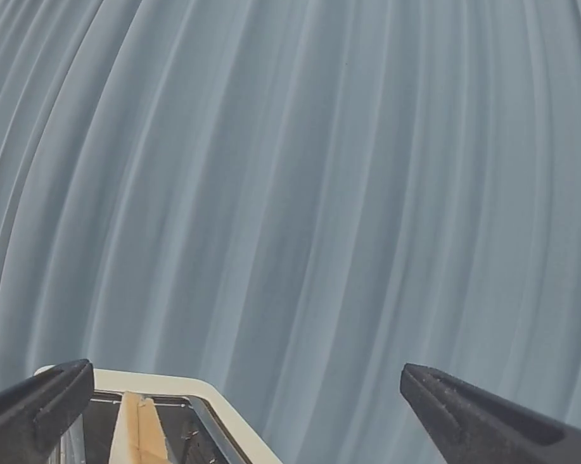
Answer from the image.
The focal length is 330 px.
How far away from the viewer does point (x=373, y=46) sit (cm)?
75.6 centimeters.
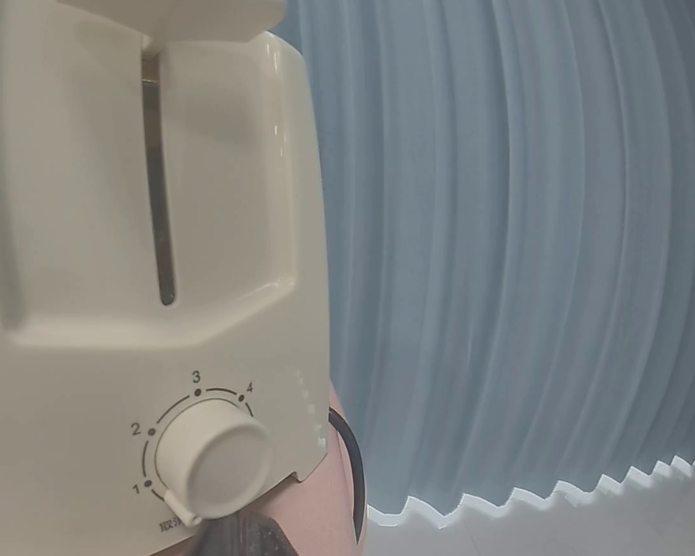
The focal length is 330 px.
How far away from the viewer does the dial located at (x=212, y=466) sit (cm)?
6.3 centimeters.
